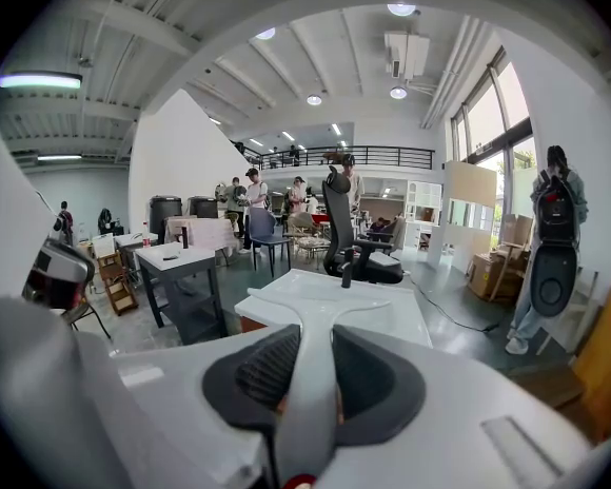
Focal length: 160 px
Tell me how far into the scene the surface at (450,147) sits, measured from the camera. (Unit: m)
3.373 m
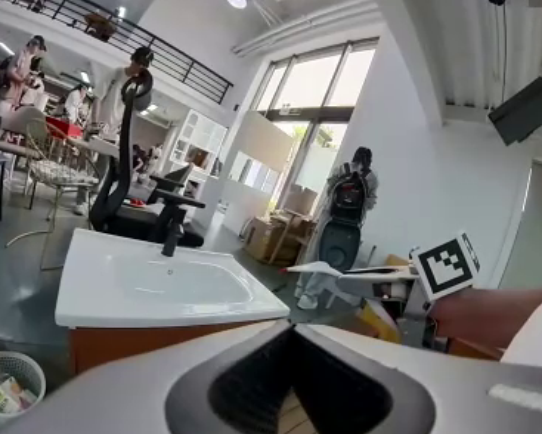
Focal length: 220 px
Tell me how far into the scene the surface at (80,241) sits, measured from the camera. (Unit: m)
0.548 m
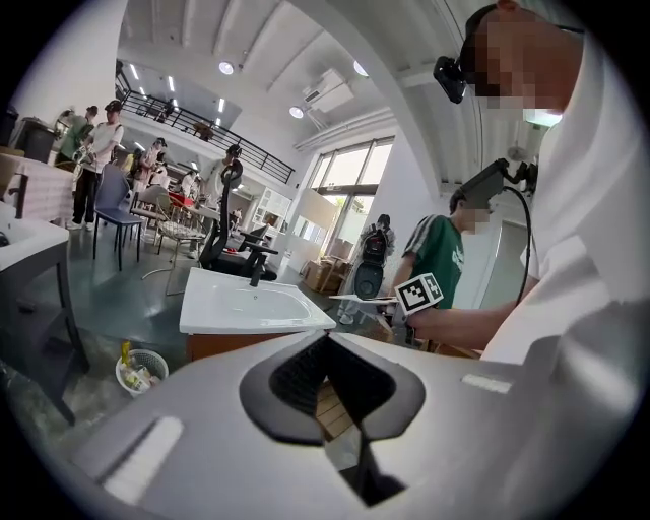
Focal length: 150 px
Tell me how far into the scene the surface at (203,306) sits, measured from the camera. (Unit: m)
0.405 m
